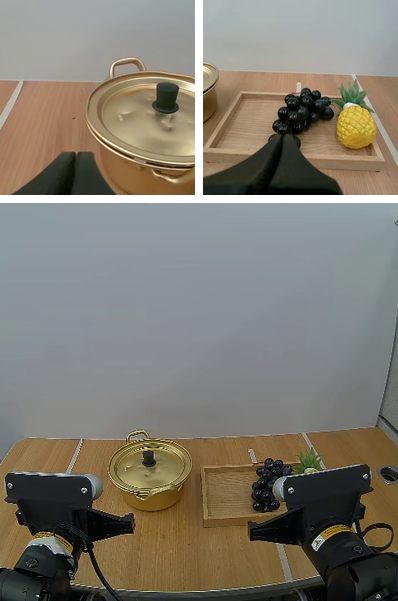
Operator: closer to camera: pixel <80, 6> or the black knob at pixel <167, 98>?
Robot: black knob at pixel <167, 98>
Operator: please estimate depth for pixel <56, 179>
Use centimeters.
Robot: 9.3
Operator: Which is the more distant of pixel <53, 66> and pixel <118, 177>?
Robot: pixel <53, 66>
Operator: What's the camera's distance to pixel <98, 37> in centimeters?
Robot: 45.1
Operator: So how far away from us is pixel <139, 33> in this picture in centimeters?
Robot: 44.6
Operator: I need the actual distance from pixel <98, 37> to the black knob at pixel <167, 98>, not the on-screen one. Use centimeters.
Robot: 22.1
Operator: Give me the range from the camera to pixel <14, 83>. Use centimeters.
Robot: 48.8
